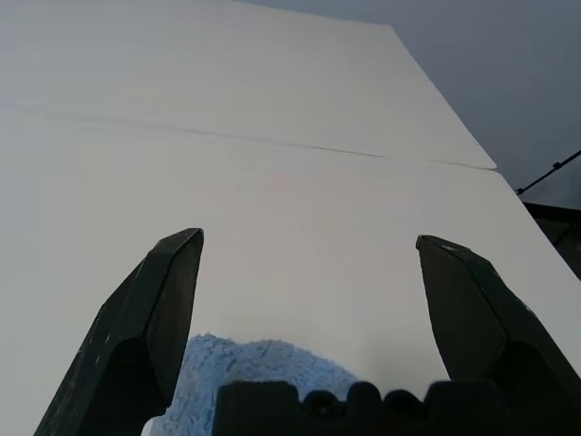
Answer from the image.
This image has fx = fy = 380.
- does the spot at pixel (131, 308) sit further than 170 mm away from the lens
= No.
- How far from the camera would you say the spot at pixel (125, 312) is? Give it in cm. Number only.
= 7.4
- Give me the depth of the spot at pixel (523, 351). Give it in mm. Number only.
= 77
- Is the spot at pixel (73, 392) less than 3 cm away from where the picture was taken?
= No.
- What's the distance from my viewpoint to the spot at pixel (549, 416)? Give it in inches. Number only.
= 2.8
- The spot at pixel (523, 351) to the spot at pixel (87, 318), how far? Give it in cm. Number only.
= 19.5
